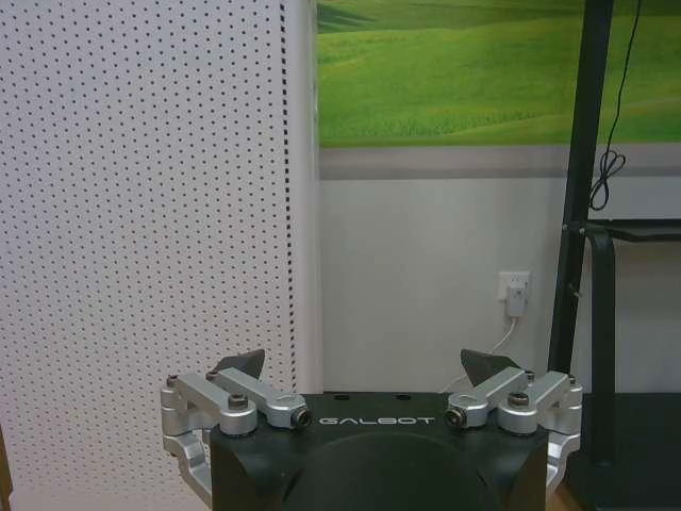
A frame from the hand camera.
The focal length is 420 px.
closest between the spot at column 29, row 153 and the spot at column 147, row 488 = the spot at column 29, row 153
camera range to the spot at column 111, row 279 = 66.1 centimeters
distance the spot at column 277, row 122 to the spot at column 29, row 153 = 38.0 centimeters
